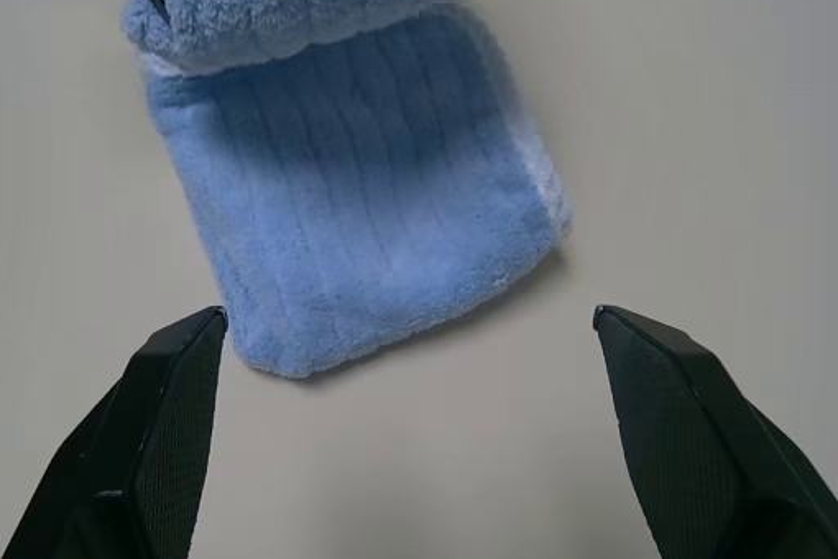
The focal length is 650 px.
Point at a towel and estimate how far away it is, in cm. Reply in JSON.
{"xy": [349, 211], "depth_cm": 24.3}
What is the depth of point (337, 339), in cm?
23.9
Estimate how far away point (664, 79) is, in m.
0.275
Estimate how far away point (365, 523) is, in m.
0.248
